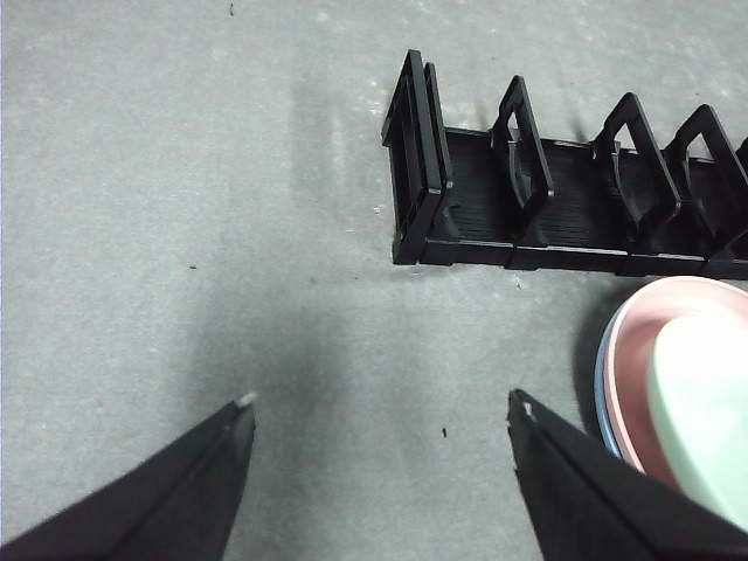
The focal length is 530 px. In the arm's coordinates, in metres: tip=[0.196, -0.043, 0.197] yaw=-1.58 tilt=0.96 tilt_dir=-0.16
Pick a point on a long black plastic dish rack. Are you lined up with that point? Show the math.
Long black plastic dish rack: at (510, 198)
Spot straight below the gripper: (310, 532)
Error right in the image: about 0.125 m
Error up in the image: about 0.220 m
Image right, in the arm's axes = (cos(yaw), sin(yaw)) = (cos(-1.58), sin(-1.58)) = (-0.009, -1.000)
Image up, in the arm's axes = (-sin(yaw), cos(yaw)) = (1.000, -0.009)
Move = error right * image right + error up * image up = 0.125 * (-0.009, -1.000) + 0.220 * (1.000, -0.009) = (0.219, -0.127) m
Goal = tip + move = (0.196, -0.043) + (0.219, -0.127) = (0.415, -0.170) m
Length of the move = sqrt(0.219^2 + (-0.127)^2) = 0.253 m
Lined up (within 0.02 m)? 0.253 >= 0.02, so no
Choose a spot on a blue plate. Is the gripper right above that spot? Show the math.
Blue plate: at (601, 406)
Spot straight below the gripper: (310, 532)
Error right in the image: about 0.163 m
Error up in the image: about 0.070 m
Image right, in the arm's axes = (cos(yaw), sin(yaw)) = (cos(-1.58), sin(-1.58)) = (-0.009, -1.000)
Image up, in the arm's axes = (-sin(yaw), cos(yaw)) = (1.000, -0.009)
Move = error right * image right + error up * image up = 0.163 * (-0.009, -1.000) + 0.070 * (1.000, -0.009) = (0.069, -0.164) m
Goal = tip + move = (0.196, -0.043) + (0.069, -0.164) = (0.265, -0.207) m
Length of the move = sqrt(0.069^2 + (-0.164)^2) = 0.178 m
Lined up (within 0.02 m)? 0.178 >= 0.02, so no
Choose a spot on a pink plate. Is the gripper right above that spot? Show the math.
Pink plate: at (673, 297)
Spot straight below the gripper: (310, 532)
Error right in the image: about 0.233 m
Error up in the image: about 0.148 m
Image right, in the arm's axes = (cos(yaw), sin(yaw)) = (cos(-1.58), sin(-1.58)) = (-0.009, -1.000)
Image up, in the arm's axes = (-sin(yaw), cos(yaw)) = (1.000, -0.009)
Move = error right * image right + error up * image up = 0.233 * (-0.009, -1.000) + 0.148 * (1.000, -0.009) = (0.146, -0.234) m
Goal = tip + move = (0.196, -0.043) + (0.146, -0.234) = (0.342, -0.277) m
Length of the move = sqrt(0.146^2 + (-0.234)^2) = 0.276 m
Lined up (within 0.02 m)? 0.276 >= 0.02, so no
